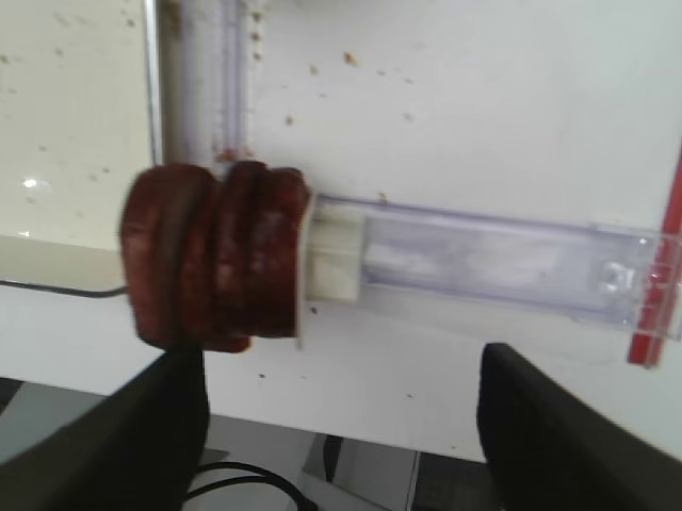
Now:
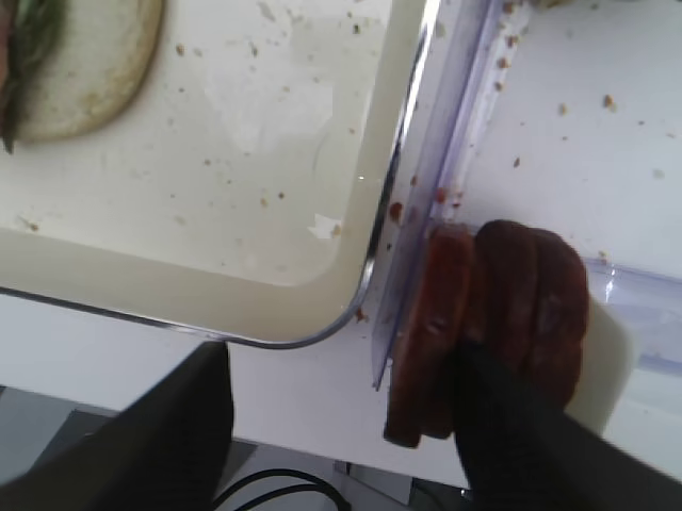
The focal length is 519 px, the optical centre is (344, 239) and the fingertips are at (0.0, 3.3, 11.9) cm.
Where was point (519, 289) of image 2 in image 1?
[227, 202]
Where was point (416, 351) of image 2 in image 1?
[126, 254]
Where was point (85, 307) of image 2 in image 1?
out of view
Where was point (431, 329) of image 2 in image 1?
[132, 233]
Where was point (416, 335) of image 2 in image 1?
[123, 240]
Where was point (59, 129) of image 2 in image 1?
out of view
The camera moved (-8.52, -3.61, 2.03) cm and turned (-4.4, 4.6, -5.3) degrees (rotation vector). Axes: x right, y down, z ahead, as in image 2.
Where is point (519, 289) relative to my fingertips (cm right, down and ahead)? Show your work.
In image 1: (227, 202)
Lens distortion: small
Corrected for the turn = (227, 202) rotated by (4.4, -4.6, 5.3) degrees = (187, 147)
Shift in x = 187 - 519 = -332 px
Pixels from centre = 187 - 344 = -157 px
Depth = (focal length · move right - pixels from centre · move ahead) / shift = (519 · (-8.52) - (-157) · 2.03) / (-332) = (-4421.88 - (-318.71)) / (-332) = -4103.17 / (-332) = 12.4 cm
Right of the camera = (x - centre x) · depth / focal length = (519 - 344) · 12.4 / 519 = 4.2 cm
Down from the camera = (y - centre y) · depth / focal length = (289 - 239) · 12.4 / 519 = 1.2 cm
Offset = (right, down, depth) - fingertips = (4.2, 1.2, 12.4) - (0.0, 3.3, 11.9) = (4.2, -2.1, 0.5) cm
Between the fingers? no
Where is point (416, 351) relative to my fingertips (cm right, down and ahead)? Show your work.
In image 1: (126, 254)
Lens distortion: small
Corrected for the turn = (126, 254) rotated by (4.4, -4.6, 5.3) degrees = (76, 191)
Shift in x = 76 - 416 = -340 px
Pixels from centre = 76 - 344 = -268 px
Depth = (focal length · move right - pixels from centre · move ahead) / shift = (519 · (-8.52) - (-268) · 2.03) / (-340) = (-4421.88 - (-544.04)) / (-340) = -3877.84 / (-340) = 11.4 cm
Right of the camera = (x - centre x) · depth / focal length = (416 - 344) · 11.4 / 519 = 1.6 cm
Down from the camera = (y - centre y) · depth / focal length = (351 - 239) · 11.4 / 519 = 2.5 cm
Offset = (right, down, depth) - fingertips = (1.6, 2.5, 11.4) - (0.0, 3.3, 11.9) = (1.6, -0.8, -0.5) cm
Between the fingers? yes
